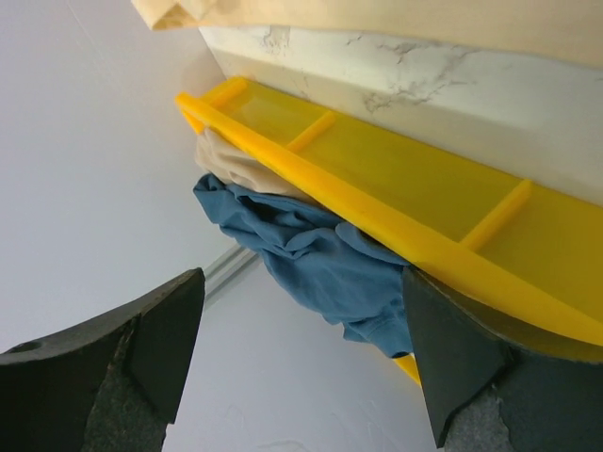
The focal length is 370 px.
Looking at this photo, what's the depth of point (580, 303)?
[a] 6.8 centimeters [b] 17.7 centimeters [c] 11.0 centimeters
c
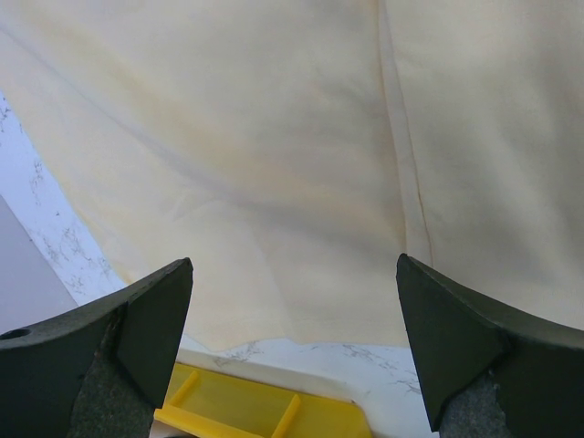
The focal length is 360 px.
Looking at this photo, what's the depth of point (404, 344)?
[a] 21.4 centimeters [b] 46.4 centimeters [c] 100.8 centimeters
a
